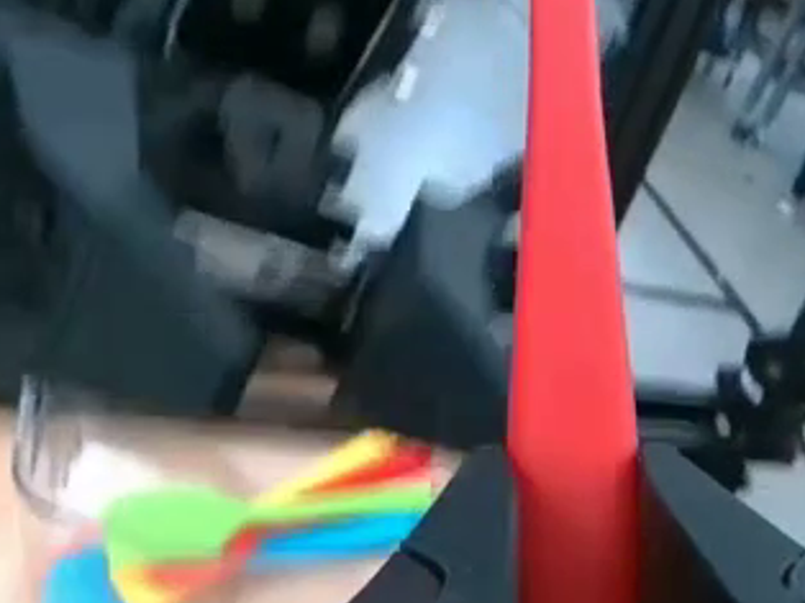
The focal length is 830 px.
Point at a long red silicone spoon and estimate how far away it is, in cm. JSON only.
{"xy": [575, 388], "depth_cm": 10.2}
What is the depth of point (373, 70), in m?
0.197
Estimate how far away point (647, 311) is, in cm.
274.2
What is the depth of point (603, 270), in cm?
10.8
